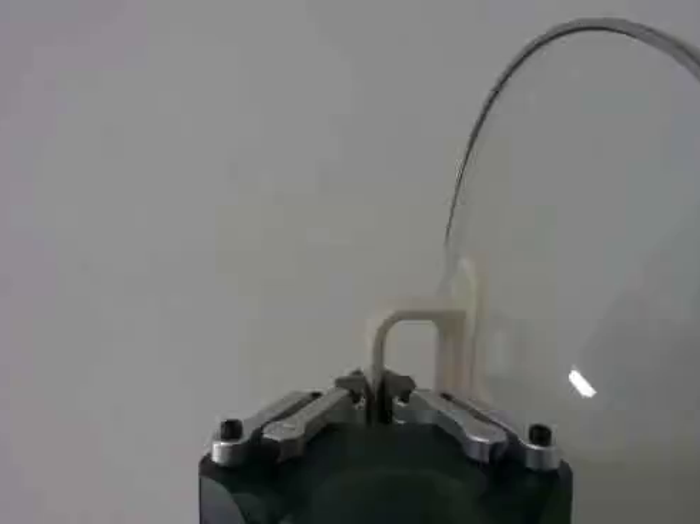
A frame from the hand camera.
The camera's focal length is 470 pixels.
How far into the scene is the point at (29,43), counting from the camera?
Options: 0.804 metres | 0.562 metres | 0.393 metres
0.562 metres
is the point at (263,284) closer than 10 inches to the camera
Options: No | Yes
No
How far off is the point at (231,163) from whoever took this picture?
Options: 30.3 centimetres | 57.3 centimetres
57.3 centimetres
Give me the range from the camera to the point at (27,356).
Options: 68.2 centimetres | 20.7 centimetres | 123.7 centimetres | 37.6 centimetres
68.2 centimetres
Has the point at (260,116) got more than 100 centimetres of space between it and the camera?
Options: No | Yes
No
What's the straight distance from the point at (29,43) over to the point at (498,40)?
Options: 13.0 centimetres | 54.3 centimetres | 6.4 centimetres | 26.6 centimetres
54.3 centimetres
